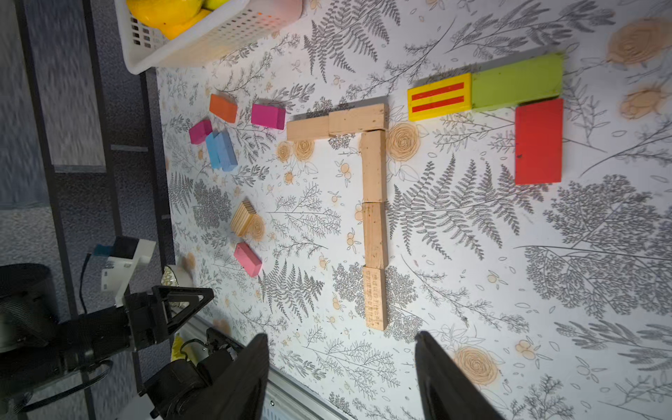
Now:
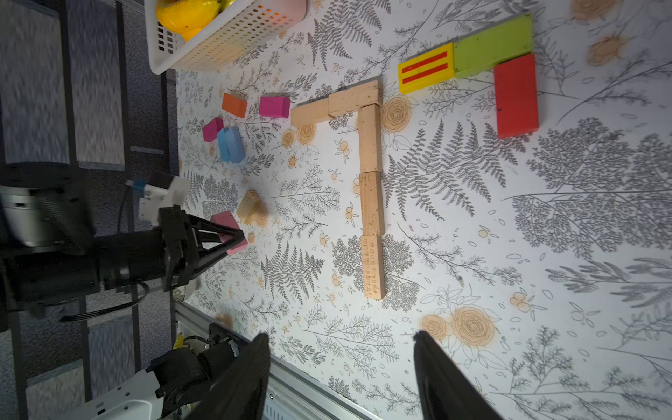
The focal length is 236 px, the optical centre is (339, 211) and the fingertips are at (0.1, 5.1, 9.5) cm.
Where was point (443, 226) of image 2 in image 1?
[450, 266]
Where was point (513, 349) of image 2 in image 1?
[515, 392]
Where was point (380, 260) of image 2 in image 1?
[383, 292]
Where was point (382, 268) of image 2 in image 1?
[384, 299]
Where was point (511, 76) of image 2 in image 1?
[534, 120]
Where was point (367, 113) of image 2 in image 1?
[372, 139]
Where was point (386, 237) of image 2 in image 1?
[390, 268]
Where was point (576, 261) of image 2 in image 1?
[587, 319]
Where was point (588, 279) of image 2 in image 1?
[597, 337]
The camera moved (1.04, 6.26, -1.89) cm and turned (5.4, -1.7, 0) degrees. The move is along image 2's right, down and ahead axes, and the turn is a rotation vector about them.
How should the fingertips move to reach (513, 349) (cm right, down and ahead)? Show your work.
Match in image 1: (515, 392)
Lens distortion: small
Corrected for the turn = (515, 392) rotated by (-5.4, 1.7, 0) degrees = (542, 435)
Shift in y = 435 − 349 = 86 px
Pixels from centre = 435 − 211 = 224 px
Depth = (focal length × move down − pixels from centre × move ahead) ÷ shift = (236 × 6.26 − 224 × (-1.89)) ÷ 86 = (1477.36 − (-423.36)) ÷ 86 = 1900.72 ÷ 86 = 22.1 cm
Right of the camera ≈ 16.3 cm
Down from the camera ≈ 12.1 cm
Offset = (right, down, depth) − fingertips = (16.3, 12.1, 22.1) − (0.1, 5.1, 9.5) = (16.2, 7.0, 12.6) cm
Would closing now pinch that exact spot? no
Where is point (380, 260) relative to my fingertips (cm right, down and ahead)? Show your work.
Match in image 1: (383, 292)
Lens distortion: small
Corrected for the turn = (383, 292) rotated by (-5.4, 1.7, 0) degrees = (392, 318)
Shift in y = 318 − 260 = 58 px
Pixels from centre = 318 − 211 = 107 px
Depth = (focal length × move down − pixels from centre × move ahead) ÷ shift = (236 × 6.26 − 107 × (-1.89)) ÷ 58 = (1477.36 − (-202.23)) ÷ 58 = 1679.59 ÷ 58 = 29.0 cm
Right of the camera ≈ 5.1 cm
Down from the camera ≈ 5.6 cm
Offset = (right, down, depth) − fingertips = (5.1, 5.6, 29.0) − (0.1, 5.1, 9.5) = (5.0, 0.5, 19.5) cm
Would closing now pinch that exact spot? no
